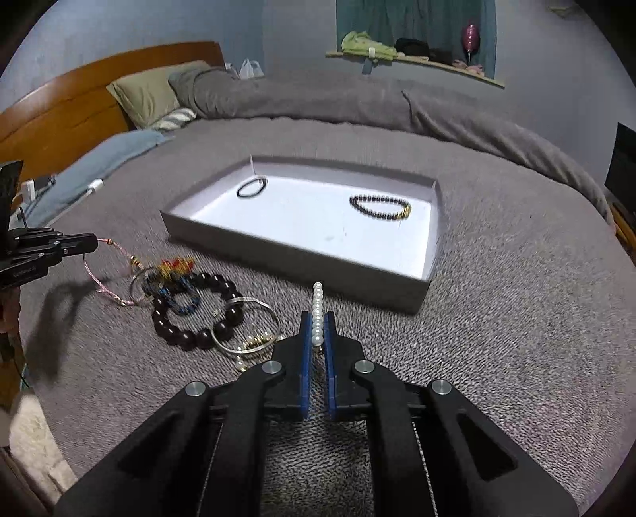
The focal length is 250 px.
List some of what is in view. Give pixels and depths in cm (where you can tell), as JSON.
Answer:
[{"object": "cord", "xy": [104, 267]}, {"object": "dark wooden bead bracelet", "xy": [195, 310]}, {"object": "wooden headboard", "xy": [68, 111]}, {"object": "silver bangle", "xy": [247, 326]}, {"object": "rolled duvet", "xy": [318, 100], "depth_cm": 67.9}]

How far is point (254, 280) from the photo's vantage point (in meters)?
0.206

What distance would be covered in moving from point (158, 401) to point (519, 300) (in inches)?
11.89

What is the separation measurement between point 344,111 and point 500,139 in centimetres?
47.9

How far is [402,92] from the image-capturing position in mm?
624

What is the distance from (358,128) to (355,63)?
174.5cm

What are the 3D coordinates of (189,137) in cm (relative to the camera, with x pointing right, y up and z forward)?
(-43.8, 42.7, 69.0)

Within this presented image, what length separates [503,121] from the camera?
1.610 ft

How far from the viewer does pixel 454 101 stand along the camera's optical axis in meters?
0.802

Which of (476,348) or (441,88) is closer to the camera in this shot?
(476,348)

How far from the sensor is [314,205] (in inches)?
11.71

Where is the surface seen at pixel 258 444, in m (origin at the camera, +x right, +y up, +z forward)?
(-0.014, -0.044, 0.045)

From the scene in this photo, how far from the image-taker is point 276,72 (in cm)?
189.3

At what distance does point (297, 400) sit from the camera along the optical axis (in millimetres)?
64

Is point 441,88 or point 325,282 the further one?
point 441,88

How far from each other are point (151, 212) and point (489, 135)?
0.821m

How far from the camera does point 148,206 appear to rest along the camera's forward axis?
34.1cm

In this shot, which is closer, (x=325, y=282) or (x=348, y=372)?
(x=348, y=372)
